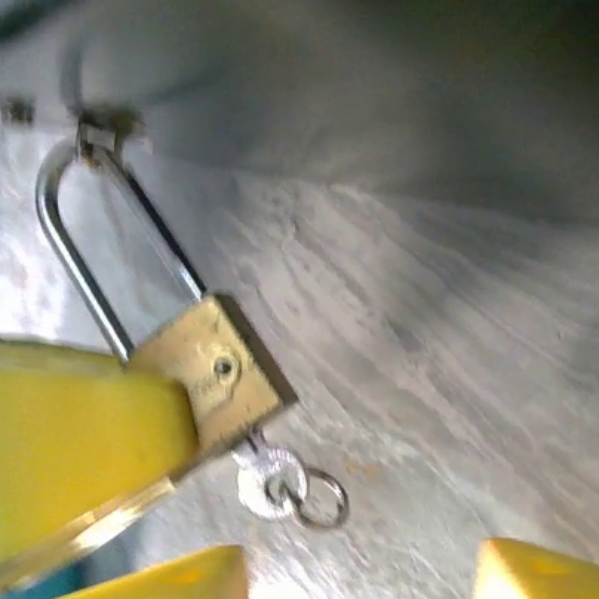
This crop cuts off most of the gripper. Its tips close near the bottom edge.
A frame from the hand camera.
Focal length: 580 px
The gripper must shift which way to line up with the brass padlock @ [221, 378], left or right?
[A] right
[B] left
Answer: B
How far does the hand need to go straight ahead to be even with the brass padlock @ [221, 378]? A rough figure will do.
Answer: 1 inch
